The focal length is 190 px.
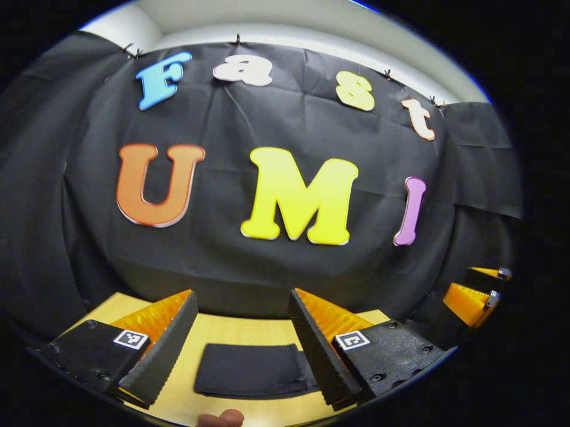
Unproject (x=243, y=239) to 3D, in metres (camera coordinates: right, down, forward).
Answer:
(-0.121, 0.086, 0.545)

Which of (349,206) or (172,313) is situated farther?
(349,206)

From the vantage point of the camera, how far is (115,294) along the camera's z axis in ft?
1.37

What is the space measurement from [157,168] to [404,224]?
905 mm

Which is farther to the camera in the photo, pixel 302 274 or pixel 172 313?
pixel 302 274

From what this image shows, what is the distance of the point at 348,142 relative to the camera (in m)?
0.60

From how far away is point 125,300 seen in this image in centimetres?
41.9

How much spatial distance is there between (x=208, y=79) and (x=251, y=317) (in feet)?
3.34

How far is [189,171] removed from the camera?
0.51m

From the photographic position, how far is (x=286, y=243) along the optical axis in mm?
573

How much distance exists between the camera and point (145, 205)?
472mm

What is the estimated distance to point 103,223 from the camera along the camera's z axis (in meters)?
0.42

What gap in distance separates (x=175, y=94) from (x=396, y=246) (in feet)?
3.53

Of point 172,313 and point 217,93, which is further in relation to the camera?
point 217,93

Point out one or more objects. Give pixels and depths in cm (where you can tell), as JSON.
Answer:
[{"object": "jeans", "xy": [249, 370]}, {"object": "light wooden desk", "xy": [249, 329], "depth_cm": 50.3}]

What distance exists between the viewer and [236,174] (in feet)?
1.79

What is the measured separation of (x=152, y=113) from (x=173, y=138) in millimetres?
172

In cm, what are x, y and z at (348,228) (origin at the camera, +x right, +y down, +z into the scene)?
(21.1, 5.4, 60.7)
